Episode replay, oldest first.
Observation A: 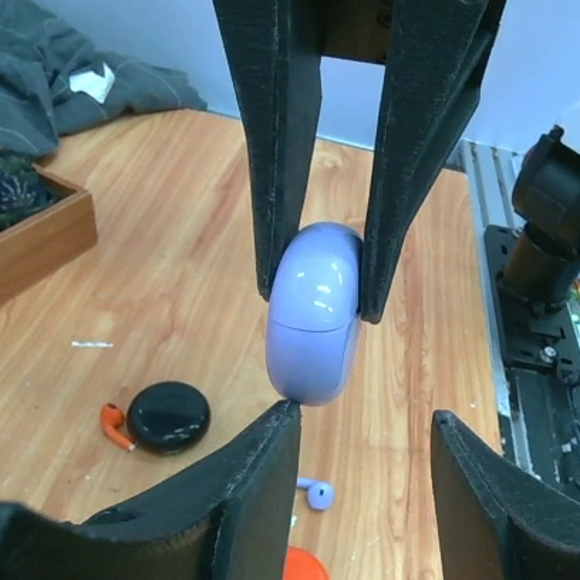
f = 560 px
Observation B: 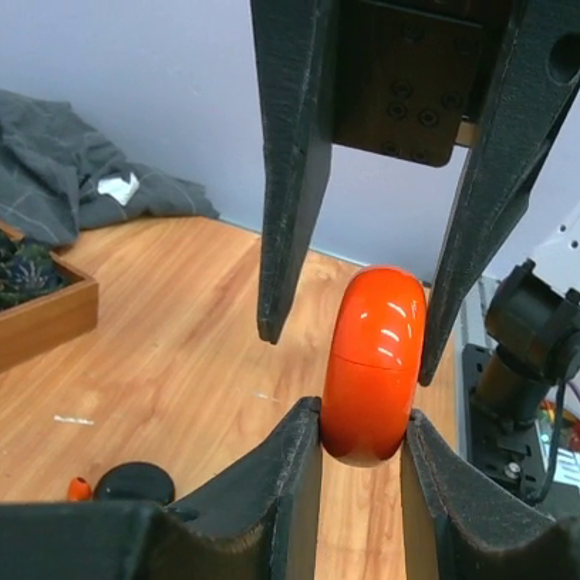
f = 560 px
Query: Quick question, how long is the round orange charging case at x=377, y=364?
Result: about 1.8 inches
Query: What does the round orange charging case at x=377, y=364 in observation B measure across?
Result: about 0.8 inches
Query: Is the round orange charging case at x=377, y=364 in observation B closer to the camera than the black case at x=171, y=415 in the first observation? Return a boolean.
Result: true
